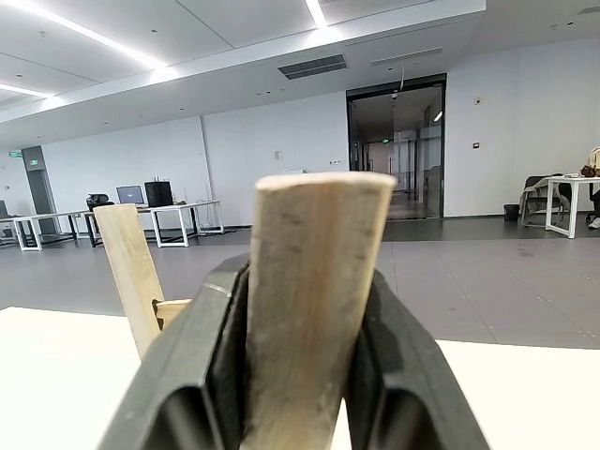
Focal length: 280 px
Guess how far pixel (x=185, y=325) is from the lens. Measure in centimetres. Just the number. 6.1
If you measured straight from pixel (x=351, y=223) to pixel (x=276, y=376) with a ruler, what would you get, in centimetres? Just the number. 4.0
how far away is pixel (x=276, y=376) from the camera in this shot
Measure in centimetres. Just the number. 6.7
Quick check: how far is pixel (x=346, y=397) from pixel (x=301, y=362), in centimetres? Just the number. 1.8
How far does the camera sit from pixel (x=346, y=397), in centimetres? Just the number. 7.3
